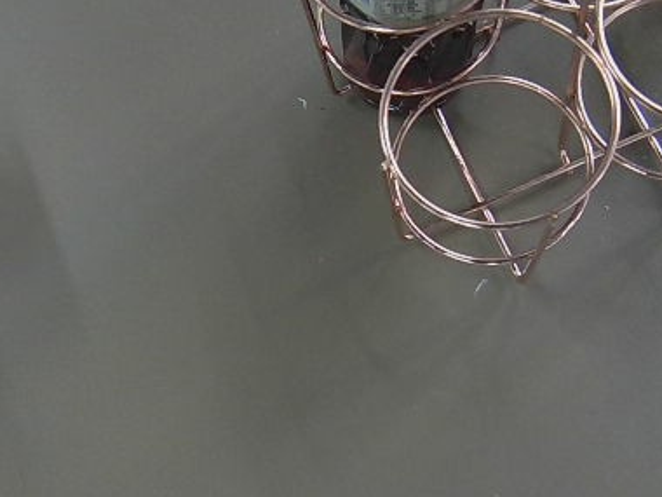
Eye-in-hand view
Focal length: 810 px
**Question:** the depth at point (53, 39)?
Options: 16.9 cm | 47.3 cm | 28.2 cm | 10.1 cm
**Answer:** 47.3 cm

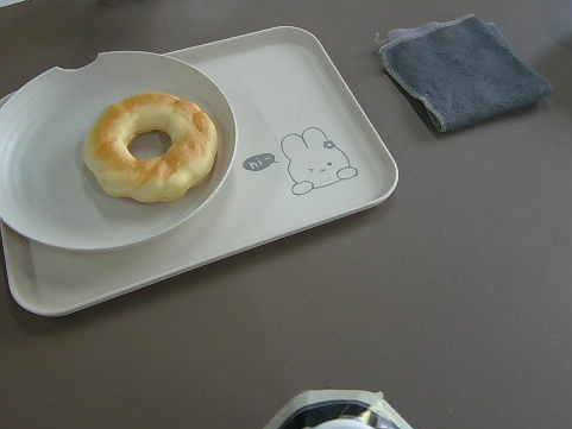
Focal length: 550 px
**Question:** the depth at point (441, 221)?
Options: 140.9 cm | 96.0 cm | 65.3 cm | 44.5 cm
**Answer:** 44.5 cm

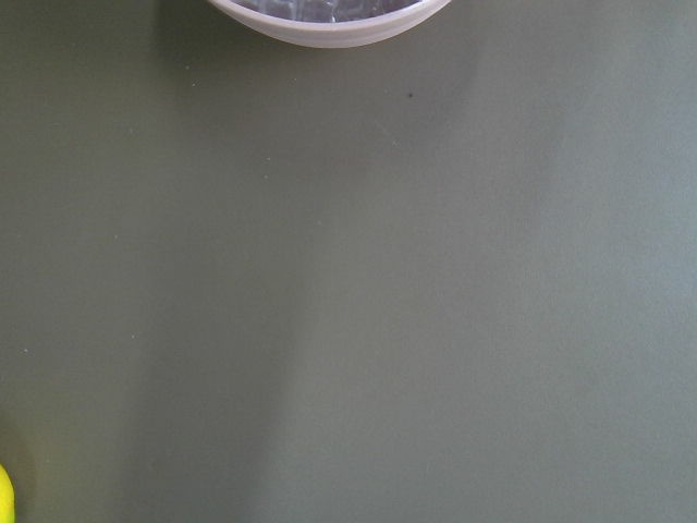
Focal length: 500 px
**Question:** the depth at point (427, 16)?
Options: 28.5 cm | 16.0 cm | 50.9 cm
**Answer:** 28.5 cm

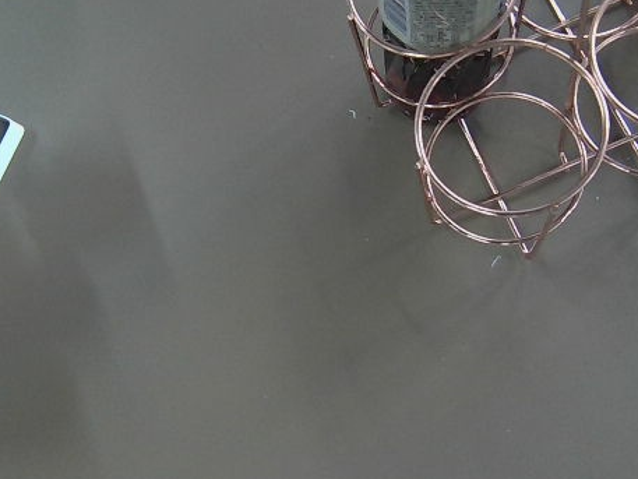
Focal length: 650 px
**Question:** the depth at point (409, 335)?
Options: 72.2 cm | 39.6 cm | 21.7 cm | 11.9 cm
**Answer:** 39.6 cm

